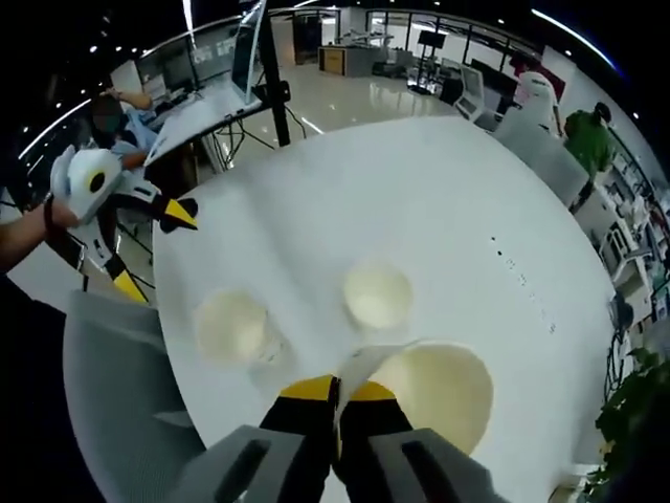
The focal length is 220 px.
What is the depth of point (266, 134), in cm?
179.0
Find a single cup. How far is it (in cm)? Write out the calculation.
Location: (377, 296)
Opposite edges: (343, 297), (411, 297)
Span in pixels = 411 − 343 = 68 px
Actual span ≈ 6.9 cm
Distance = focal length × actual span ÷ span in pixels = 220 × 6.9 ÷ 68 = 22.3 cm
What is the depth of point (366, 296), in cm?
21.7
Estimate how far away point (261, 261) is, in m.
0.323
